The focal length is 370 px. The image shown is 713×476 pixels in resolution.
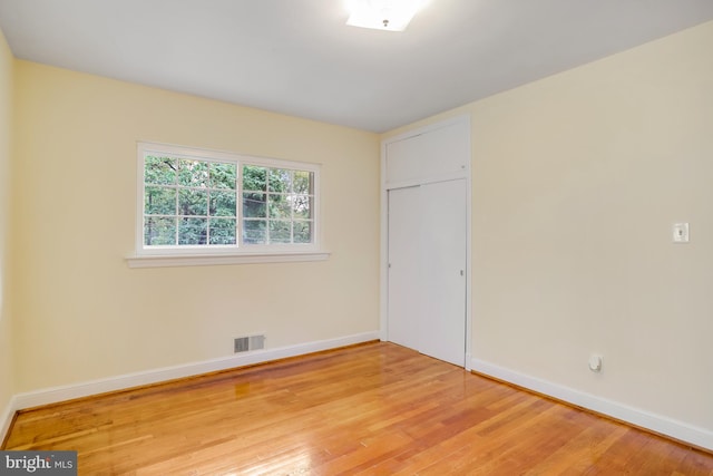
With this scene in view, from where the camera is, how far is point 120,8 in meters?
2.04

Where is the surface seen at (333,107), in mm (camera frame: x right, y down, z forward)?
(-224, -1276, 3617)

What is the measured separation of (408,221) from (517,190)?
1.35m

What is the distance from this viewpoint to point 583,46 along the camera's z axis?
2453 mm

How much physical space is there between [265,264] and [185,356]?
1083mm

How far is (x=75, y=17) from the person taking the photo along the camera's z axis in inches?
83.9

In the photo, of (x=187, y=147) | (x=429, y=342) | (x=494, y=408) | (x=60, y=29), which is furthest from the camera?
(x=429, y=342)

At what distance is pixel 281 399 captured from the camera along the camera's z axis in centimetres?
288

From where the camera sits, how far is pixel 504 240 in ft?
10.7

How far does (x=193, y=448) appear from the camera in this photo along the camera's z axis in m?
2.18

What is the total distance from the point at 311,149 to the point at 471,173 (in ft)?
5.60

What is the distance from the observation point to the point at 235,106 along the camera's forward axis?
11.6 ft

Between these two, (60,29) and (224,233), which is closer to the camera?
(60,29)

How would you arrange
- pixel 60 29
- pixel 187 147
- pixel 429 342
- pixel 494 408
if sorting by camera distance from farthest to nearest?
pixel 429 342, pixel 187 147, pixel 494 408, pixel 60 29

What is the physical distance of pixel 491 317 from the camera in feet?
11.0

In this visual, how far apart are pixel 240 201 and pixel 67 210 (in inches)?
52.6

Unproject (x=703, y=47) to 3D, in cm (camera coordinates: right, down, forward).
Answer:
(208, -114, 221)

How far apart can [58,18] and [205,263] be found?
1976mm

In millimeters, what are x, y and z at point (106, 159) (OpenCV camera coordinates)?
(-1997, -623, 2949)

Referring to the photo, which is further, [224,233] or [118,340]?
[224,233]

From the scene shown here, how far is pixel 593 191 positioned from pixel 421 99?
1.63 m

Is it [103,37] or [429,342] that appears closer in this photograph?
[103,37]

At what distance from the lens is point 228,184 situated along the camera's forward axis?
141 inches
